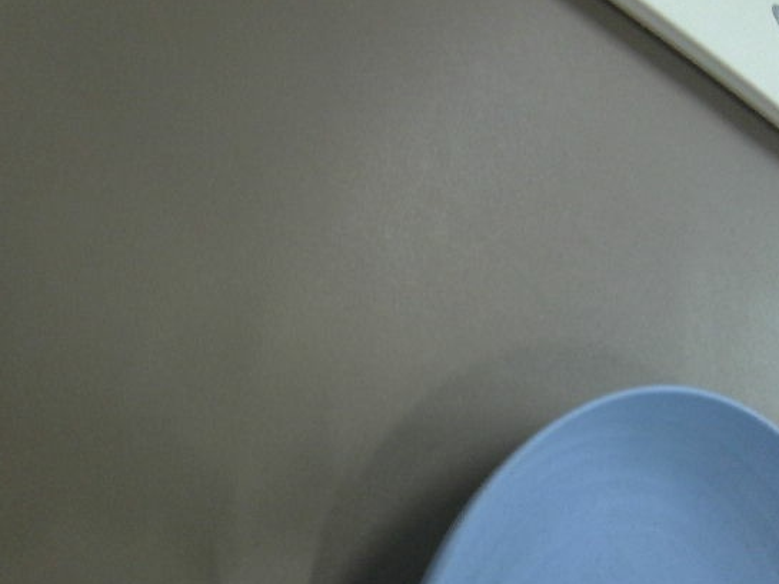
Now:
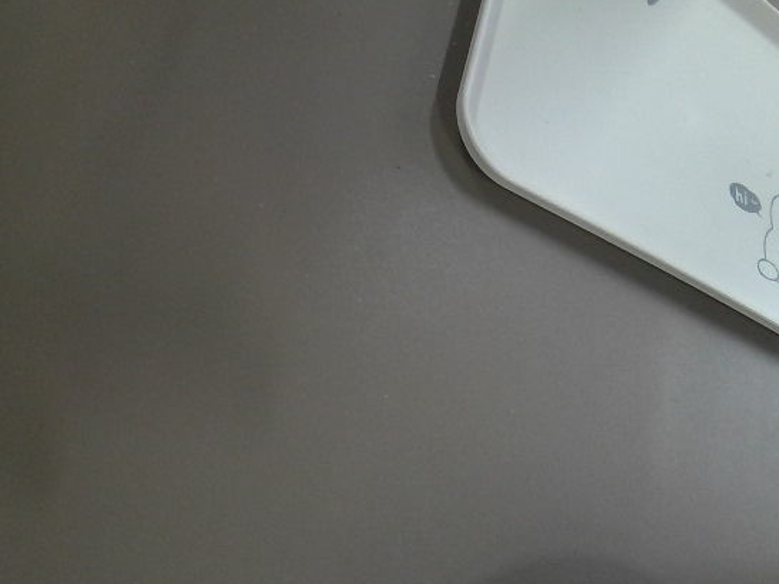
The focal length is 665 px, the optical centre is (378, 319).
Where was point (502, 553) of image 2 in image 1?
[519, 325]
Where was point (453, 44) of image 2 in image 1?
out of view
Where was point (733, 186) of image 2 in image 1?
[776, 8]
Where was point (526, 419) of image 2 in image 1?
[549, 189]
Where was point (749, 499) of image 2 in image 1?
out of view
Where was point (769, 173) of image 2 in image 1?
out of view
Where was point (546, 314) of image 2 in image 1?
[573, 85]
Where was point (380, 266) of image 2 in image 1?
out of view
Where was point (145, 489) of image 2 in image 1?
[90, 160]
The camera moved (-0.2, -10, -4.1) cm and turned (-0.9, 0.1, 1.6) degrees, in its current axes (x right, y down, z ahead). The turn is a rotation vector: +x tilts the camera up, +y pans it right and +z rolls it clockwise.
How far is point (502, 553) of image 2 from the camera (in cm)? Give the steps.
Match in image 1: (519, 325)
Lens distortion: small
With the camera's turn undone = (519, 325) rotated by (0.9, -0.1, -1.6) degrees = (518, 311)
Parallax in y = 311 − 553 = -242 px
Pixels from centre = 311 − 319 = -8 px
Depth = (focal length × move down − pixels from centre × move ahead) ÷ parallax = (665 × (-10) − (-8) × (-4.1)) ÷ (-242) = (-6650 − 32.8) ÷ (-242) = -6682.8 ÷ (-242) = 27.6 cm
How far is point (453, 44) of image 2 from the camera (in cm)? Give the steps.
Match in image 1: out of view, so can't triangulate
Depth by eye ≈ 32.0 cm
